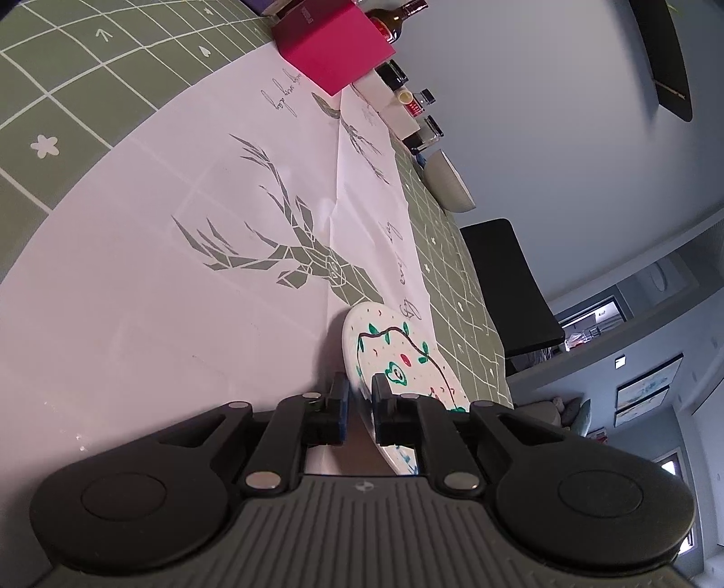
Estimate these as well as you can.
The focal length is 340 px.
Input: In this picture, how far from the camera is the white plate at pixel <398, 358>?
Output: roughly 0.221 meters
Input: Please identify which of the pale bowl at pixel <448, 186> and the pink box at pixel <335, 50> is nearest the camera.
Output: the pink box
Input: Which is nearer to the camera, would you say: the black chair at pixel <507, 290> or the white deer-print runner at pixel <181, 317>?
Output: the white deer-print runner
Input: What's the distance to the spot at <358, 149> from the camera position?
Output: roughly 0.402 meters
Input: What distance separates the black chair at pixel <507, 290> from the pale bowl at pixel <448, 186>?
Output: roughly 0.255 meters
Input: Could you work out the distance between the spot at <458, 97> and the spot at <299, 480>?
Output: roughly 0.918 meters
